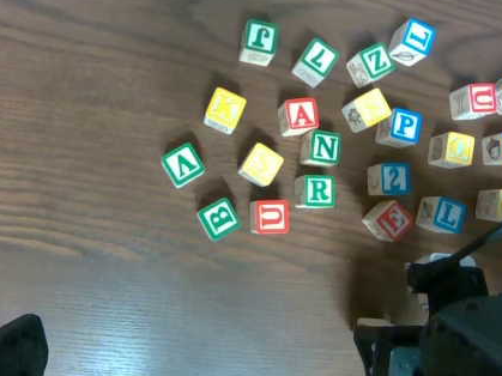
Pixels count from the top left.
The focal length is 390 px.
Input: If this photo were flipped top-to-bottom, would the cube at (x=412, y=40) be to the left or right of the wooden block at (x=260, y=165)?
Output: right
Input: If y counts upward from the bottom of the image, does min(y of the cube at (x=412, y=40), y of the wooden block at (x=260, y=165)) equal the y of the cube at (x=412, y=40)?
Output: no
Input: Is it untrue that the wooden block at (x=260, y=165) is not left of the cube at (x=412, y=40)?
Output: yes
